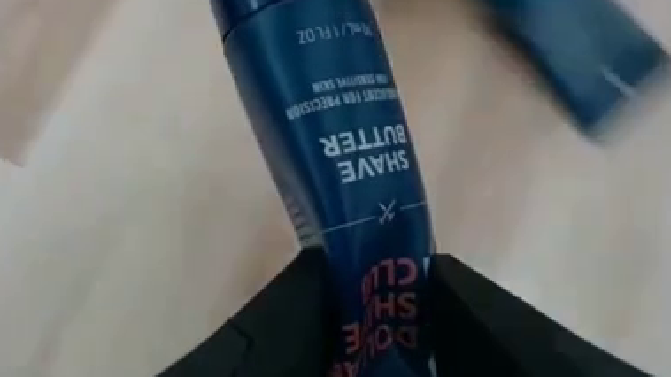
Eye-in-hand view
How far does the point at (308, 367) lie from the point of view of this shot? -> Roughly 0.077 m.
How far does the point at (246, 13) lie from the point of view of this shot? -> Roughly 0.096 m.
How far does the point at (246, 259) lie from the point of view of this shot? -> Roughly 0.194 m.
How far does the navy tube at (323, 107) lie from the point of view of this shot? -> Roughly 0.095 m.
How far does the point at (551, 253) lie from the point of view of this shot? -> Roughly 0.199 m.
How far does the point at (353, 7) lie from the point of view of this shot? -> Roughly 0.099 m.
